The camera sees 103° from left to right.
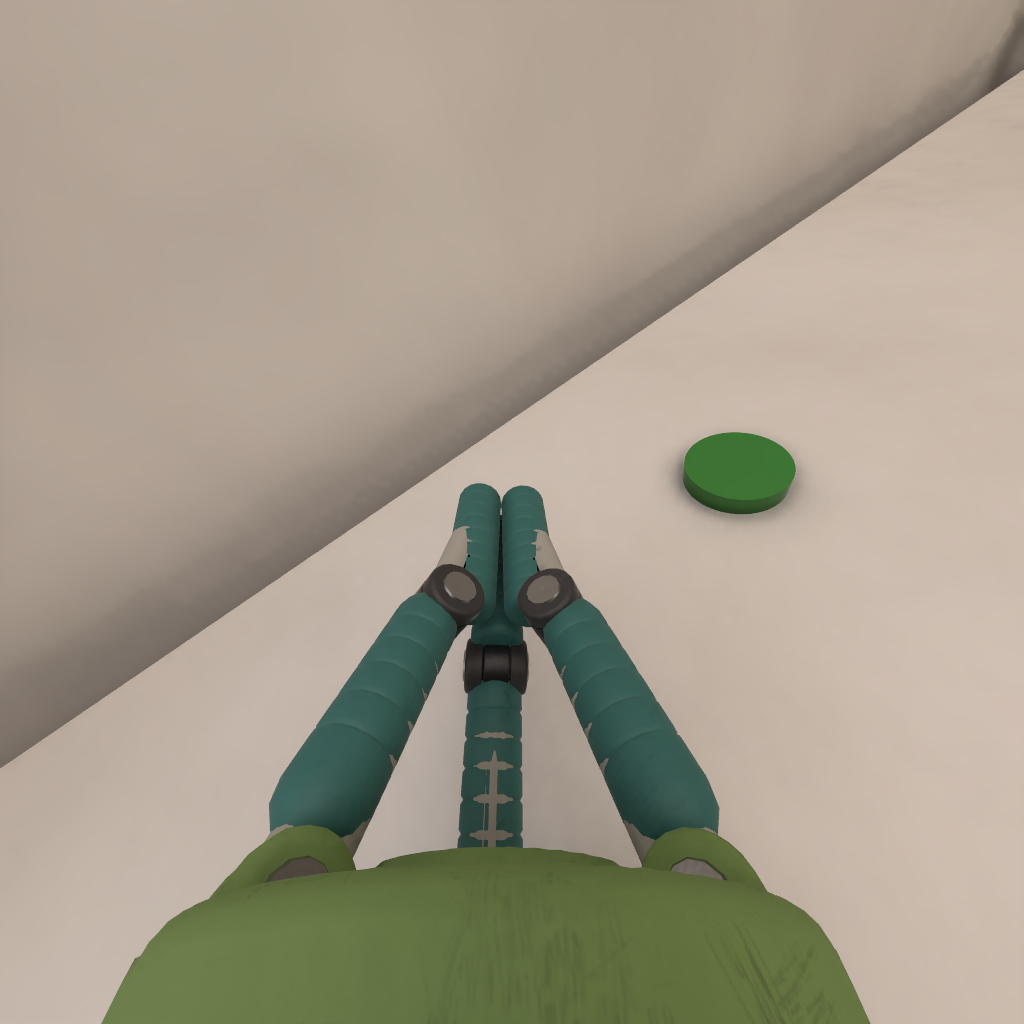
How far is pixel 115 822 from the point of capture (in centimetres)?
15.9

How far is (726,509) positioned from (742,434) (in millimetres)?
47

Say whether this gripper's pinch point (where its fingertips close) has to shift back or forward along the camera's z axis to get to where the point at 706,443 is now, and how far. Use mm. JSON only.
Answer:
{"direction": "forward", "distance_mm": 81}

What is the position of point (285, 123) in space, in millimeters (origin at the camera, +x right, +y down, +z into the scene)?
(-102, -175, 181)

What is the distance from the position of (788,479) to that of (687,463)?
0.143 ft

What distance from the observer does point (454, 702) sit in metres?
0.161

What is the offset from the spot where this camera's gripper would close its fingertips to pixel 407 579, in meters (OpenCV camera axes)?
(-0.050, 0.030, 0.078)

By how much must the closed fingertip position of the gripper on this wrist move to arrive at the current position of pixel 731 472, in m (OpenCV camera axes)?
(0.110, -0.024, 0.064)

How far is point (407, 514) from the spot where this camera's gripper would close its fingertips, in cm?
12.4

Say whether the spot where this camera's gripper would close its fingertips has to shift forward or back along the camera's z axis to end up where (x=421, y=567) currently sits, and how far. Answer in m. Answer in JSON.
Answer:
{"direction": "forward", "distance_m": 0.081}

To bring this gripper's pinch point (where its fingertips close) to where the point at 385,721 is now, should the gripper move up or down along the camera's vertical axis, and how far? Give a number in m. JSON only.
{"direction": "down", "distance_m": 0.027}

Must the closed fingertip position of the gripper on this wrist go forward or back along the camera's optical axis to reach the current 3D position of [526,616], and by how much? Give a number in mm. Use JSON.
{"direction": "back", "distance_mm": 42}

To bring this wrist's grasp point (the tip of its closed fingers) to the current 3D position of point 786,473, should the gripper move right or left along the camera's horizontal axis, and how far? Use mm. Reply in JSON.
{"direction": "right", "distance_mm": 131}

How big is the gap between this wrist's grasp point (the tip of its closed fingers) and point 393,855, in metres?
0.114

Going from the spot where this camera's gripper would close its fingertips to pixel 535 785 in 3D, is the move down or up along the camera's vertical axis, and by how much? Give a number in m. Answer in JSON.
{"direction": "down", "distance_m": 0.088}

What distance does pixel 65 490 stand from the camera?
19.5cm

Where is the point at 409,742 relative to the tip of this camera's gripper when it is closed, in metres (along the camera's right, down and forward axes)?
(-0.036, 0.083, 0.025)

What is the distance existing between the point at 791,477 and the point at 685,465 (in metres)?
0.045

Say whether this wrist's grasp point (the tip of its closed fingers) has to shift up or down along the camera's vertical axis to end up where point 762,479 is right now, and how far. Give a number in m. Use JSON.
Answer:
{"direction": "up", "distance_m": 0.020}

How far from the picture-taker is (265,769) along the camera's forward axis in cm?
16.0
